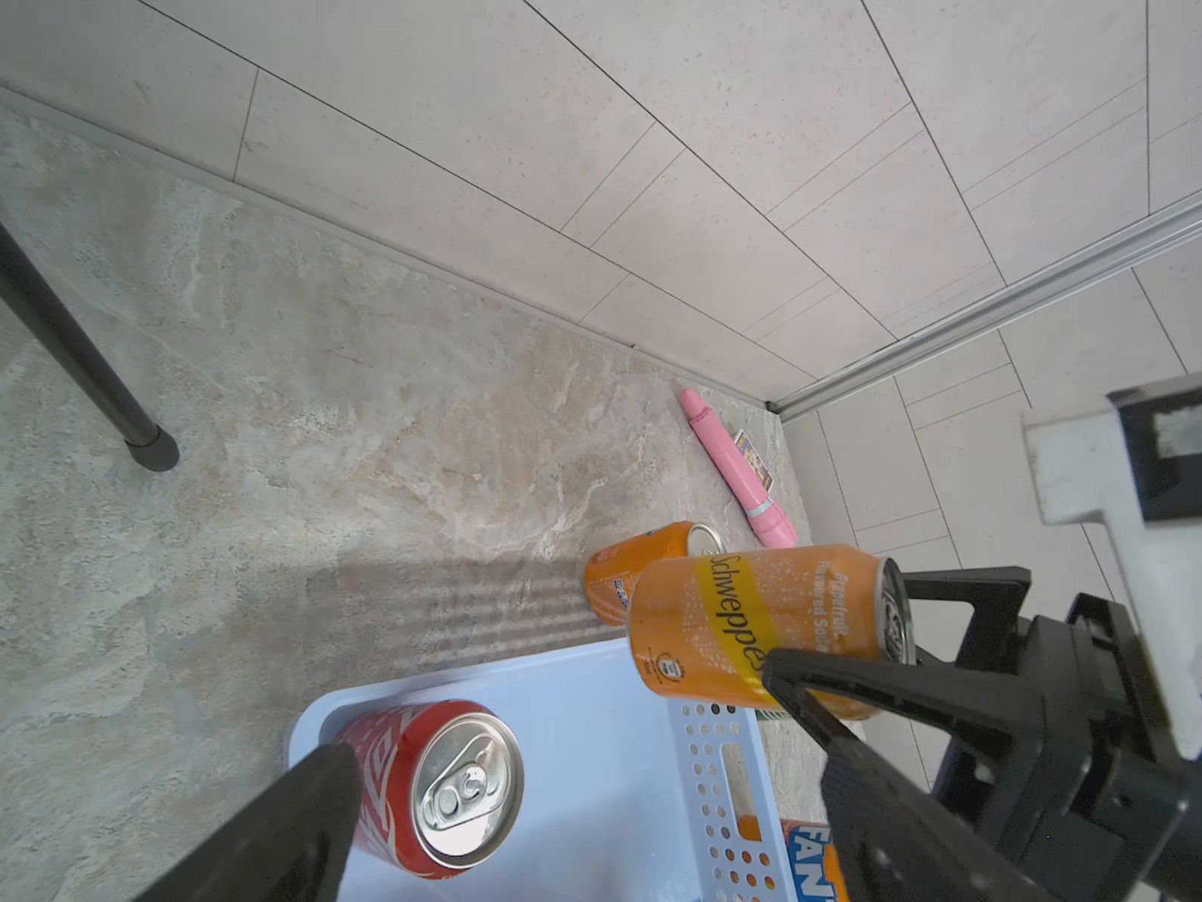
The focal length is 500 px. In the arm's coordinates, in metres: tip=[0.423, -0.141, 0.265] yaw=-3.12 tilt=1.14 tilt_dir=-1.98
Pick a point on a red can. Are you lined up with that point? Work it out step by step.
Red can: at (432, 780)
Where the gripper would land if lowered straight down: (271, 768)
Offset right in the image ≈ 0.034 m
Offset up in the image ≈ -0.005 m
Image right, in the arm's axes = (cos(yaw), sin(yaw)) = (cos(-3.12), sin(-3.12)) = (-1.000, -0.022)
Image up, in the arm's axes = (-sin(yaw), cos(yaw)) = (0.022, -1.000)
Move = offset right · image right + offset up · image up = 0.034 · (-1.000, -0.022) + (-0.005) · (0.022, -1.000) = (-0.034, 0.004) m
Goal = tip + move = (0.423, -0.141) + (-0.034, 0.004) = (0.389, -0.137) m
Length of the move = √((-0.034)² + 0.004²) = 0.034 m
Lined up (within 0.02 m)? 0.034 ≥ 0.02, so no
